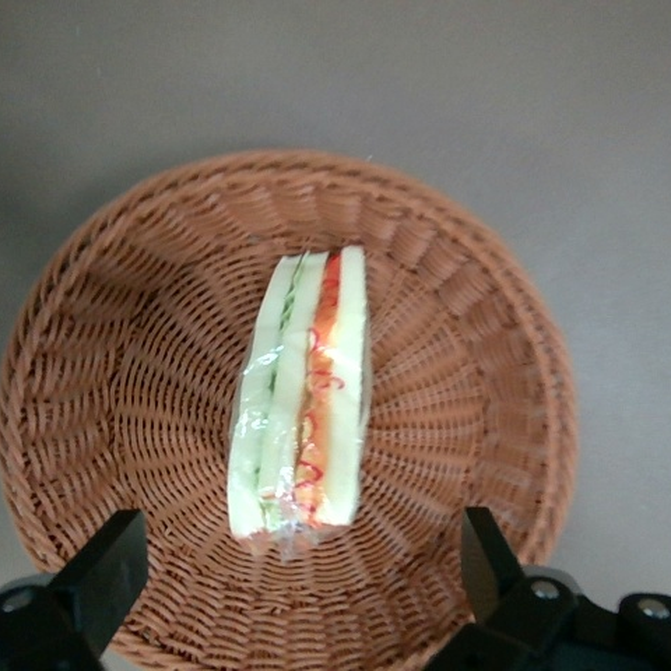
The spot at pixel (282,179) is 55 mm above the table.
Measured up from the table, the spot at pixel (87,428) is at 29 mm.
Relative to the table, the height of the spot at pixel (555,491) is 52 mm.
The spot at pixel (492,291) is 39 mm above the table.
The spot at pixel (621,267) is 0 mm above the table.
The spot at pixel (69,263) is 62 mm above the table.
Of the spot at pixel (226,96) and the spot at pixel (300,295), the spot at pixel (300,295) is higher.
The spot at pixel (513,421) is 27 mm above the table.
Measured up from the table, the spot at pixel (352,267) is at 39 mm.
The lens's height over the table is 317 mm.
